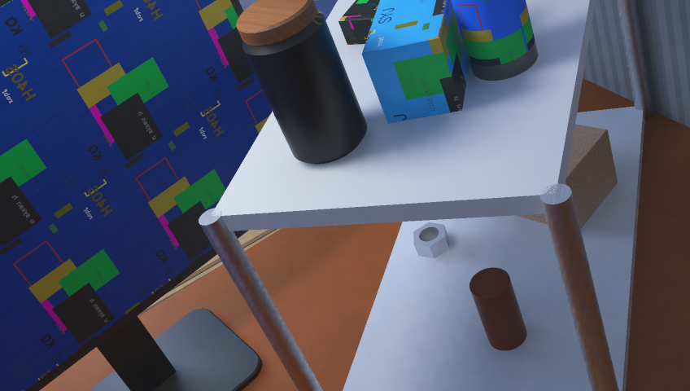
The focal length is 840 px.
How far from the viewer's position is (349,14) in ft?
2.75

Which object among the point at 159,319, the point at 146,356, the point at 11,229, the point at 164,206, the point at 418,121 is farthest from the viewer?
the point at 159,319

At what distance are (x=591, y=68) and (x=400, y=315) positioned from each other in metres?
0.48

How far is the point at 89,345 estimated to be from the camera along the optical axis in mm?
927

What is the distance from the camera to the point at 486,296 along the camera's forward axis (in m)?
0.81

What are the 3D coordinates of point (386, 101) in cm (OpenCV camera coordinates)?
(3.4, -7.8, 70.0)

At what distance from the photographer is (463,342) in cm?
89.0

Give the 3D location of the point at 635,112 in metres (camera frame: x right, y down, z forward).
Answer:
(0.376, -0.108, 1.087)

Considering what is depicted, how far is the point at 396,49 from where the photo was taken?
0.67 metres

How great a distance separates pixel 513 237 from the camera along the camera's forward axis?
0.99 m

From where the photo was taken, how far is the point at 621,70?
1.12 m

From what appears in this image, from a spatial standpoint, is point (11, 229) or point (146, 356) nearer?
point (11, 229)

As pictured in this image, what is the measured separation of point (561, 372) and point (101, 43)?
553 millimetres

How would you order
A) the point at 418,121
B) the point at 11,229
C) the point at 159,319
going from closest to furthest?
the point at 418,121 < the point at 11,229 < the point at 159,319

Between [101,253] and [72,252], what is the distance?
31 millimetres

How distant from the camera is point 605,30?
110.1cm

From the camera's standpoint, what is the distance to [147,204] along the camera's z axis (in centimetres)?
91.2

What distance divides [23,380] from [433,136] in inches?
20.63

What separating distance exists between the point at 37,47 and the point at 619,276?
0.63m

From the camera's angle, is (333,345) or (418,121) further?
(333,345)

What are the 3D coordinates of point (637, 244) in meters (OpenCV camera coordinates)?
(0.325, 0.055, 0.936)

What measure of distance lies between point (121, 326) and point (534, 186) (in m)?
0.54

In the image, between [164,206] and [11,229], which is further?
[164,206]
